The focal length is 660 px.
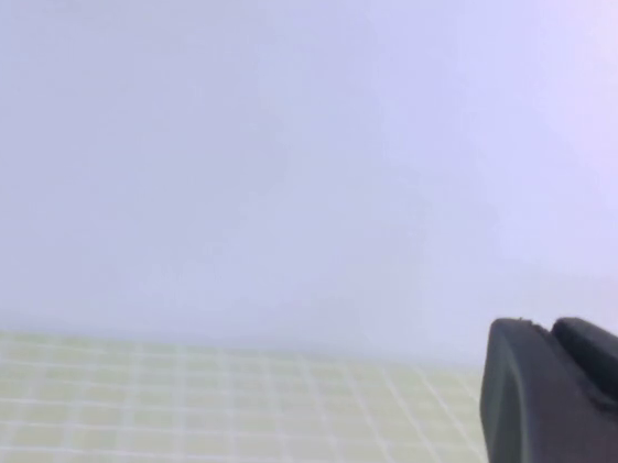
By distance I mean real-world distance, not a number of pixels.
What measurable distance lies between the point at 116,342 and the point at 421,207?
36.9 centimetres

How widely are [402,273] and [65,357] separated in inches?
14.74

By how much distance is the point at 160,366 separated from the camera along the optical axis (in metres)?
0.69

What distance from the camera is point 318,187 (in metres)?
0.71

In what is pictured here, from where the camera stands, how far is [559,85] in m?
0.73

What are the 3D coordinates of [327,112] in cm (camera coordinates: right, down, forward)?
(1.9, -12.4, 69.3)

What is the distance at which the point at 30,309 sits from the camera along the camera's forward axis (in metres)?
0.70

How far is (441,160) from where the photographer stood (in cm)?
73.1

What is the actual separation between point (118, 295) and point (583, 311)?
0.54 m

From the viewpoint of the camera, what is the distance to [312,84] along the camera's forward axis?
0.68 meters

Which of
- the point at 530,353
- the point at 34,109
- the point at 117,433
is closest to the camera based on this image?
the point at 530,353

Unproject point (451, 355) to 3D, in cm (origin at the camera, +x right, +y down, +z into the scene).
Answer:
(16.8, 14.7, 79.6)

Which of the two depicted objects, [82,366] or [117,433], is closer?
[117,433]

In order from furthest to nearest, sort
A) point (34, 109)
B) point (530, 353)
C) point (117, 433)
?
point (34, 109)
point (117, 433)
point (530, 353)

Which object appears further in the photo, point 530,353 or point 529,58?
point 529,58

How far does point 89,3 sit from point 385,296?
434mm

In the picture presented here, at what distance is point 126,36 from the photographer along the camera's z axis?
63.5 centimetres

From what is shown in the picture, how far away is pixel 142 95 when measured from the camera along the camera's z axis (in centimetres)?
65.4

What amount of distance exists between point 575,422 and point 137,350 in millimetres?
690

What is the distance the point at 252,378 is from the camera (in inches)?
27.22

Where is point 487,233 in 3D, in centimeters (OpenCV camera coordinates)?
(20.3, 0.2, 76.5)

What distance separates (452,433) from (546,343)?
573 millimetres

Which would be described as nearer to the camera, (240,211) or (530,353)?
(530,353)
